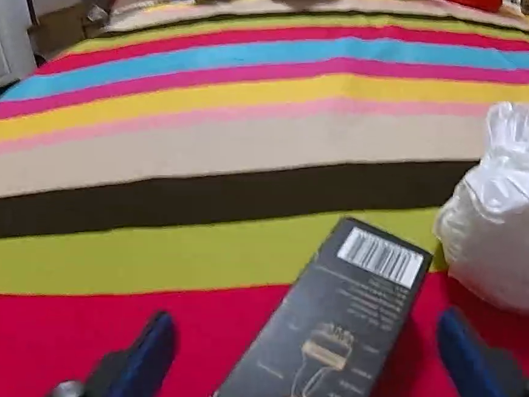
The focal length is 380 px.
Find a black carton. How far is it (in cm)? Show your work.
Location: (327, 338)
Edges: (274, 310), (383, 370)
Span in pixels = sqrt((383 - 274)^2 + (370 - 310)^2) = 124 px
Physical span ≈ 3.7 cm
Distance from the camera = focal length * physical span / span in pixels = 380 * 3.7 / 124 = 11.3 cm
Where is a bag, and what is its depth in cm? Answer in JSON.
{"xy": [515, 223], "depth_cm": 12.5}
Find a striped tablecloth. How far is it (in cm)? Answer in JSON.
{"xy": [187, 120], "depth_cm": 27.5}
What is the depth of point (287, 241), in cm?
18.8
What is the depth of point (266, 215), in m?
0.201
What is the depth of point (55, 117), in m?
0.292
